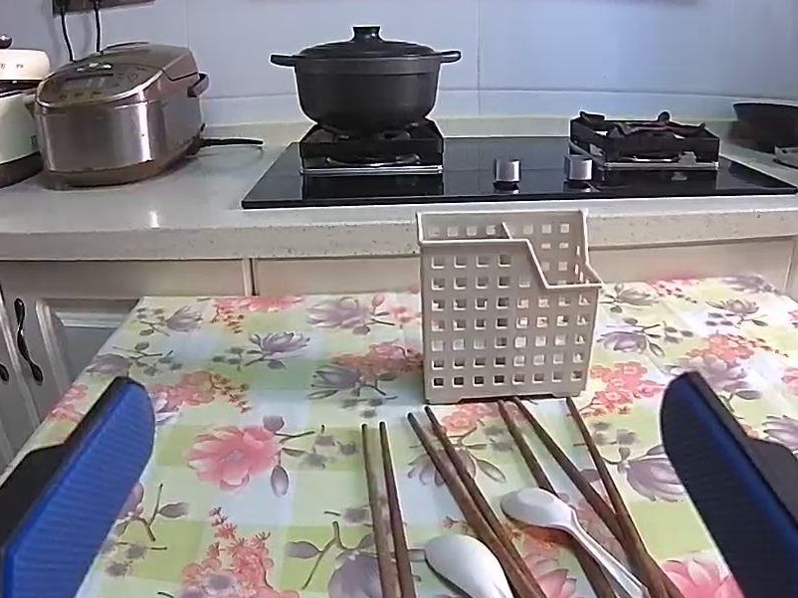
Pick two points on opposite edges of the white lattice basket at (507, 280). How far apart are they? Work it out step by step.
Actual size ≈ 14.1 cm
Edges: (422, 308), (597, 301)
Size in pixels = √((597 − 422)² + (308 − 301)²) = 175 px
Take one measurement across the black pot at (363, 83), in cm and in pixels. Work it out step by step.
Actual size ≈ 26.0 cm
Edges: (300, 103), (457, 50)
Size in pixels = √((457 − 300)² + (103 − 50)²) = 166 px
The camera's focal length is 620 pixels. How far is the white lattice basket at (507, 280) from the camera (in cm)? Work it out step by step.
Depth = focal length × actual size ÷ size in pixels = 620 × 14.1 ÷ 175 = 50.0 cm
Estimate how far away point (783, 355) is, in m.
0.53
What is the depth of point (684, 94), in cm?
126.2
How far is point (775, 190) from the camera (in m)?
0.79
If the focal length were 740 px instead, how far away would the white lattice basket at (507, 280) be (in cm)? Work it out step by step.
Depth = focal length × actual size ÷ size in pixels = 740 × 14.1 ÷ 175 = 59.6 cm
